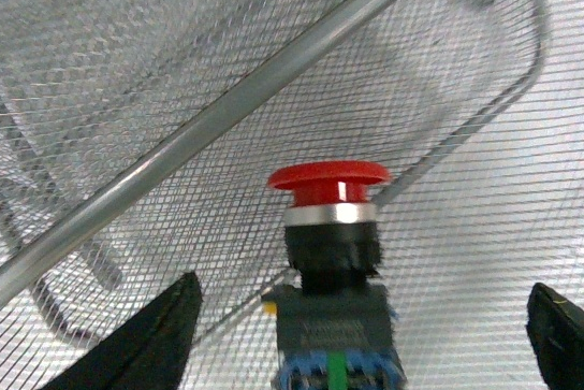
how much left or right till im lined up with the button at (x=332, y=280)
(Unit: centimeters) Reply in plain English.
Close to 0.5 cm left.
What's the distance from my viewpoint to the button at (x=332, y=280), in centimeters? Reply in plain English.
It's about 10.0 cm away.
